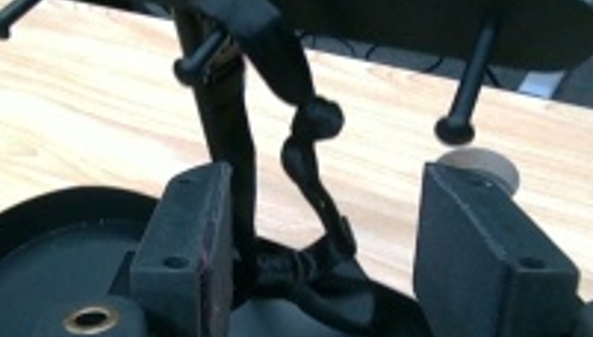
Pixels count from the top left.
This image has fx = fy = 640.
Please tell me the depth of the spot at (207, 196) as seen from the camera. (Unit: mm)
92 mm
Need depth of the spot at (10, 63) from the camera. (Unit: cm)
52.0 cm
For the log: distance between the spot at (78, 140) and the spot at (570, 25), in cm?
35.6 cm
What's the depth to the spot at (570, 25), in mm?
159 mm
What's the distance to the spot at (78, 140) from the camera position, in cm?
44.0 cm
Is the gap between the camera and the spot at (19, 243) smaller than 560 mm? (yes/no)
yes
